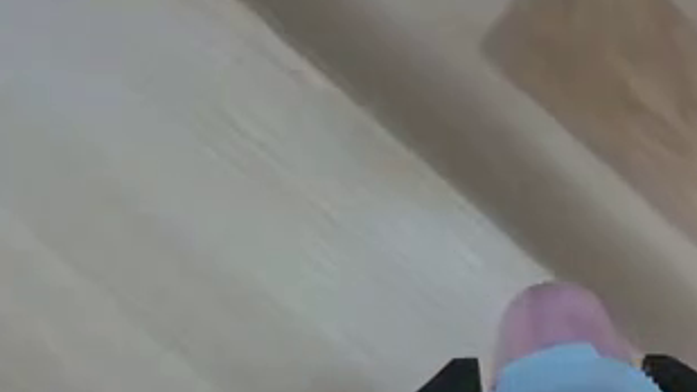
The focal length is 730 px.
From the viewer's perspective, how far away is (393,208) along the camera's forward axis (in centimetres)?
18.5

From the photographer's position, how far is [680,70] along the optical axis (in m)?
0.20

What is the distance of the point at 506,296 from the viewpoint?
18.2cm

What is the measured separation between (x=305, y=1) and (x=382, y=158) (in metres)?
0.07

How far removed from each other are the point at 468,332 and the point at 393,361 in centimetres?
2.2

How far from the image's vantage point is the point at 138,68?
7.61 inches

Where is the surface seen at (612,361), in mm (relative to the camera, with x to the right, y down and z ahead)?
(29, 18, 77)

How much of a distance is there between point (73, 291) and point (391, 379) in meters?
0.09

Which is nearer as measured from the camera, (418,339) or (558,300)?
(558,300)

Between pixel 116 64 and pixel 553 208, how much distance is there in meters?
0.12

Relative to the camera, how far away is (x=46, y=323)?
0.718 feet

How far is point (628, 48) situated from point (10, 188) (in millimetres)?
171

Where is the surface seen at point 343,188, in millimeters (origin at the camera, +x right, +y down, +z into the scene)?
(0, -2, 187)

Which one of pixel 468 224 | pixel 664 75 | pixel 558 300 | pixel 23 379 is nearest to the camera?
pixel 558 300

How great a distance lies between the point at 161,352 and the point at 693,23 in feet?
0.57

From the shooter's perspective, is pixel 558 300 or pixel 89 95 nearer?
pixel 558 300

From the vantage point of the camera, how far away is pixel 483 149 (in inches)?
8.64

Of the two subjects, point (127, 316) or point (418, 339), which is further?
point (127, 316)

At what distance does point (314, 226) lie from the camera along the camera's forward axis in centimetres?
19.1

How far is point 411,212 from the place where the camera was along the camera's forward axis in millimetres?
184

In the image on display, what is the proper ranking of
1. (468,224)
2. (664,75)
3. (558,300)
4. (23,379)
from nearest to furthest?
(558,300), (468,224), (664,75), (23,379)

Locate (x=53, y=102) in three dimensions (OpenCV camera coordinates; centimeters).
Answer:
(-7.2, -2.2, 20.1)

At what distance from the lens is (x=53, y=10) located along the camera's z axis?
19.5 cm
